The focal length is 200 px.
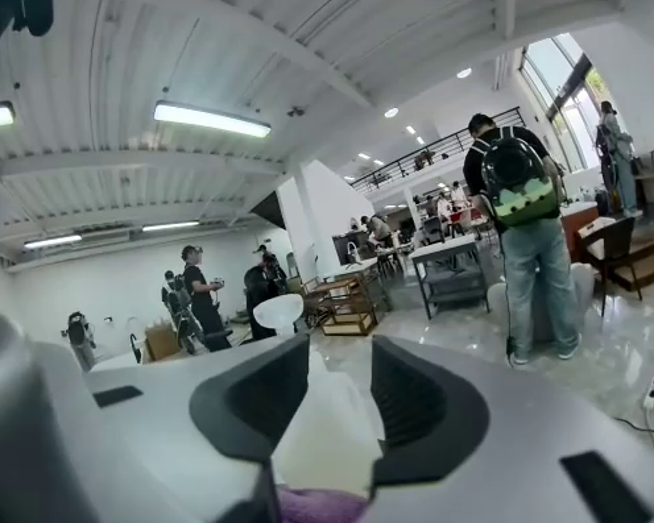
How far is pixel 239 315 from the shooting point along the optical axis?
4997 mm

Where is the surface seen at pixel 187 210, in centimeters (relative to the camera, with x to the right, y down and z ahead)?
(-293.1, -101.0, 364.9)

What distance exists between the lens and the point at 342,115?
2366 millimetres

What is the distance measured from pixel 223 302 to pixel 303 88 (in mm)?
4888

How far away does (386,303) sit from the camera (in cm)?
275.8

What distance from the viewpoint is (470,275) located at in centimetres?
186.9

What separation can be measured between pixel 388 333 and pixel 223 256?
448.4 centimetres

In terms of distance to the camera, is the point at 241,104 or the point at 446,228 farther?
the point at 446,228

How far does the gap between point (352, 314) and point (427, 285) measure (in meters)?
1.077

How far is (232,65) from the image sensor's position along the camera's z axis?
1.206 metres

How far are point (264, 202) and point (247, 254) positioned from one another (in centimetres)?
161.4

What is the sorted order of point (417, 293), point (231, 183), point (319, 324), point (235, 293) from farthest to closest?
1. point (235, 293)
2. point (231, 183)
3. point (319, 324)
4. point (417, 293)

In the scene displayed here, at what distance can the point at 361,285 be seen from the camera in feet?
8.039

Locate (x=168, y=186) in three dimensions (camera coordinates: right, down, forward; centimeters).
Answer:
(-271.6, -119.7, 275.2)

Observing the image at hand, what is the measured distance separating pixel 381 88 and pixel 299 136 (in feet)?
4.576

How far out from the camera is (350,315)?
2702 millimetres

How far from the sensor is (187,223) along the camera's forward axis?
12.522 feet

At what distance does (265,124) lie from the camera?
1838 mm

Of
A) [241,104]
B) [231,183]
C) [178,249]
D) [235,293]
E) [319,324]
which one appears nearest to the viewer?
[241,104]

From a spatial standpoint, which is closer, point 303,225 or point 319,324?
point 319,324

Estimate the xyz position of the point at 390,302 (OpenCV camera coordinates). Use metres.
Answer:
(0.898, 0.591, 2.733)

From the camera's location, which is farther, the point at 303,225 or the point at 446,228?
the point at 303,225

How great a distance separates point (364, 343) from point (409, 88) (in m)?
3.087
